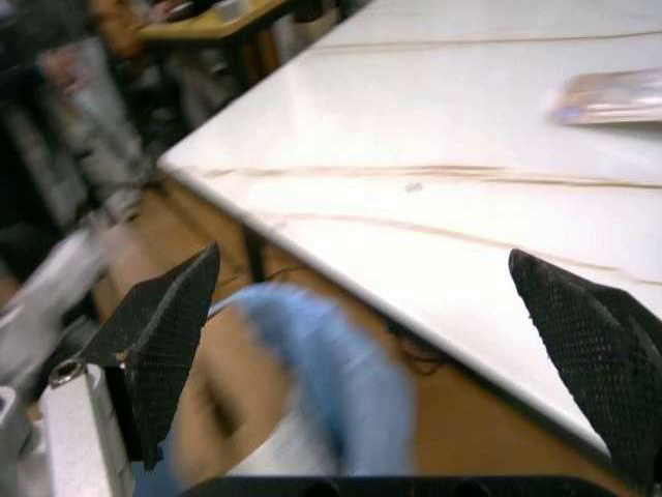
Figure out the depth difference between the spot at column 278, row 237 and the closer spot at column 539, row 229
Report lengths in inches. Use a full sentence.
Compared with the spot at column 539, row 229, the spot at column 278, row 237 is farther from the lens by 3.5 inches.
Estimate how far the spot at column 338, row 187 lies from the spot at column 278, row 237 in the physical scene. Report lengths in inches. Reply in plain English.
Straight-line distance, the spot at column 278, row 237 to the spot at column 338, row 187: 3.4 inches.
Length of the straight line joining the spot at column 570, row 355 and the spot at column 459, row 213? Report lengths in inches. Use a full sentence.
The segment joining the spot at column 570, row 355 and the spot at column 459, row 213 has a length of 9.9 inches.
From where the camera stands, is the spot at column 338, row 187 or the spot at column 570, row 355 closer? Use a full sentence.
Comparing the spot at column 338, row 187 with the spot at column 570, row 355, the nearer to the camera is the spot at column 570, row 355.
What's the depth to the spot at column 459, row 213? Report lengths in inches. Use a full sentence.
The spot at column 459, row 213 sits 12.9 inches from the camera.
